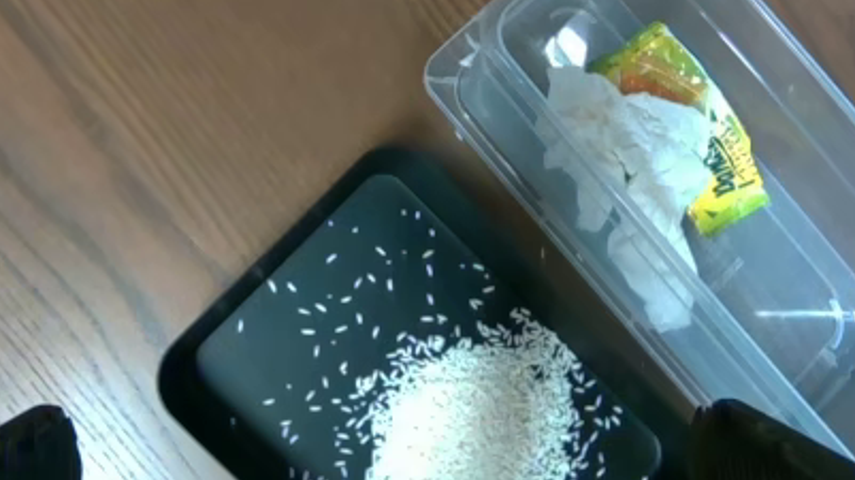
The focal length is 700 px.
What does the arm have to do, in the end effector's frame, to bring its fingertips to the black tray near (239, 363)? The fingertips will meet the black tray near (239, 363) after a gripper-frame move of 79 mm to the left, 185 mm down and 239 mm forward.
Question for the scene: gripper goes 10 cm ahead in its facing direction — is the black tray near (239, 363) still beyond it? Yep.
